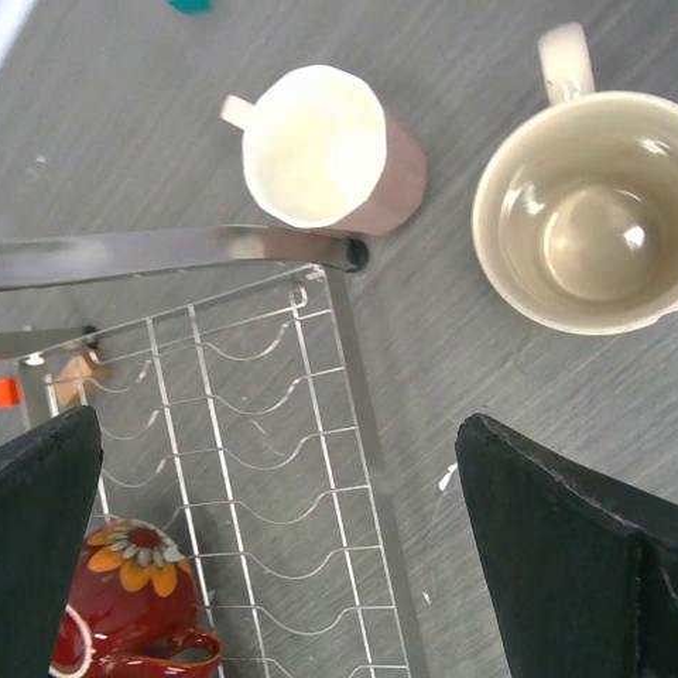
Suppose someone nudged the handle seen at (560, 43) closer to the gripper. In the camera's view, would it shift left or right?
left
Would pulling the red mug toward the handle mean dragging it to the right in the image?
yes
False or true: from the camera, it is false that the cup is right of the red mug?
false
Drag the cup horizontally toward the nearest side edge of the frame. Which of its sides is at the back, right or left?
left
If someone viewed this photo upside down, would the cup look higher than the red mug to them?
no
